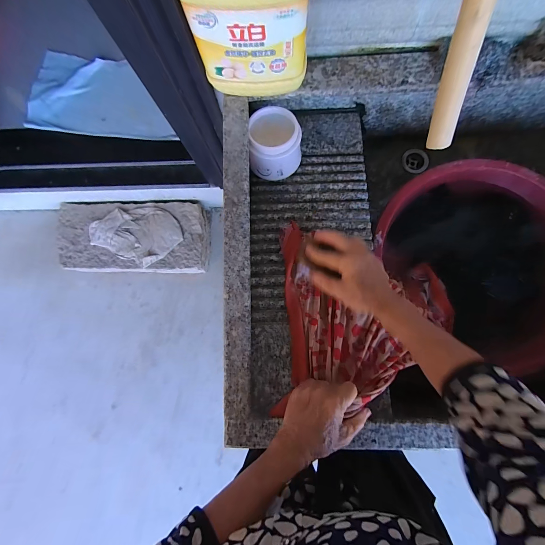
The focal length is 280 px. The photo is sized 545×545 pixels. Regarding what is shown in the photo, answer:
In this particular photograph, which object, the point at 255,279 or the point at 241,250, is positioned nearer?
the point at 241,250

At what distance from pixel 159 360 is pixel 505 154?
4.306 ft

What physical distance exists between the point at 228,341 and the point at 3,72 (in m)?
1.47

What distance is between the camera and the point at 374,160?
639 mm

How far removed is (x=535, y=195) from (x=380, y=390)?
1.469 feet

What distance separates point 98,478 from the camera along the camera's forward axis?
117.4cm

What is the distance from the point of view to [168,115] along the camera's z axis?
605 millimetres

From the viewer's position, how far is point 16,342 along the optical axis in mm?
1247

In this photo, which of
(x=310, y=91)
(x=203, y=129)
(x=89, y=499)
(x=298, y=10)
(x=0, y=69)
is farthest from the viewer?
(x=89, y=499)

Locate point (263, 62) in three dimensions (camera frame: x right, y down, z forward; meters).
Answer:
(-0.012, -0.278, 0.366)

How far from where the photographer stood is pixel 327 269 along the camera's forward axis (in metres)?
0.39

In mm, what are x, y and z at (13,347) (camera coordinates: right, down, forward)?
(-1174, 341, 1253)

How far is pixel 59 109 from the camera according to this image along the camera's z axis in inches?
40.28

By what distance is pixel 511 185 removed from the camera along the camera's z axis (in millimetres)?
514

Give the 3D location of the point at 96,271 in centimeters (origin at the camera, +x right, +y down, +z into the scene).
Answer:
(-71.5, -0.4, 112.5)

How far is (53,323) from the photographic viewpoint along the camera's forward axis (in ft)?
3.98

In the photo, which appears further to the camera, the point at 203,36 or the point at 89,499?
the point at 89,499

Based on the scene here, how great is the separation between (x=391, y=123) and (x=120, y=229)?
3.280ft

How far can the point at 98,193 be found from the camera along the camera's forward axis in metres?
1.05

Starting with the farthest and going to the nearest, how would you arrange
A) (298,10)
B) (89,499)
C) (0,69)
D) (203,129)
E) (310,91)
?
1. (89,499)
2. (0,69)
3. (203,129)
4. (310,91)
5. (298,10)

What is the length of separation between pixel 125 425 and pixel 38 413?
40.9 centimetres

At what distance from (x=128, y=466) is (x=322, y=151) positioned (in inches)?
54.71

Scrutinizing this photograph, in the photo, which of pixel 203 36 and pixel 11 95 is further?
pixel 11 95
